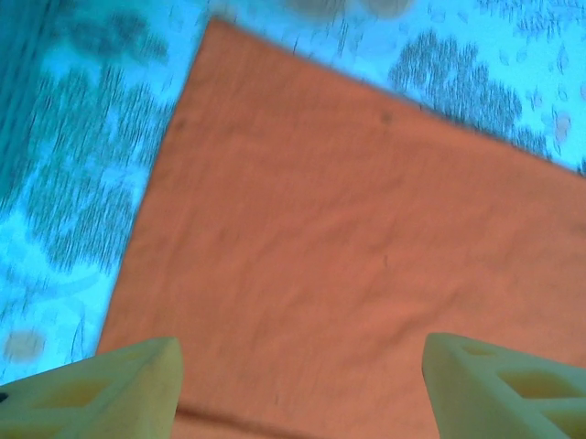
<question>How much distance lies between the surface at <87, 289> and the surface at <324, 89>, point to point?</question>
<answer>17.1 cm</answer>
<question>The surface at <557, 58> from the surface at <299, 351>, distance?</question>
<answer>24.3 cm</answer>
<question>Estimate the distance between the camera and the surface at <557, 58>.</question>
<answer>21.9 cm</answer>
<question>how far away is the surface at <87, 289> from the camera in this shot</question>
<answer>19.3 cm</answer>
